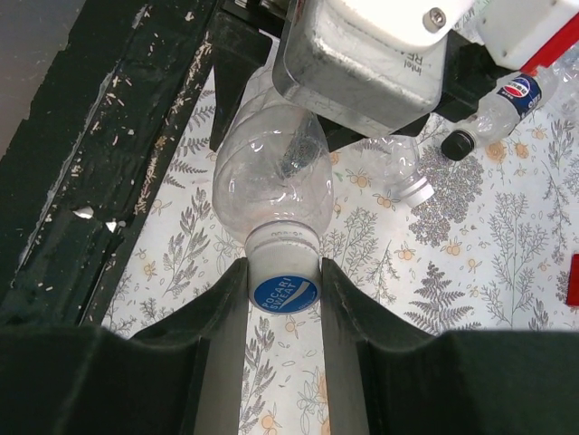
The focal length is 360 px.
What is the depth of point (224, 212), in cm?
17.0
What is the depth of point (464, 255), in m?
0.401
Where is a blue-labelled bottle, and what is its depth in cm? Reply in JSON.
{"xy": [507, 94], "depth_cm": 38.0}
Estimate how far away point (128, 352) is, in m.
0.033
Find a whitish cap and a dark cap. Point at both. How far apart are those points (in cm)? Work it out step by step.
Whitish cap: pixel (418, 192), depth ≈ 35.4 cm
Dark cap: pixel (458, 145), depth ≈ 38.6 cm
Offset in the image plane ≈ 7.8 cm
Depth offset = 38.6 - 35.4 = 3.2 cm
Straight-line distance = √(offset in the image plane² + depth offset²) = √(7.8² + 3.2²) = 8.4 cm
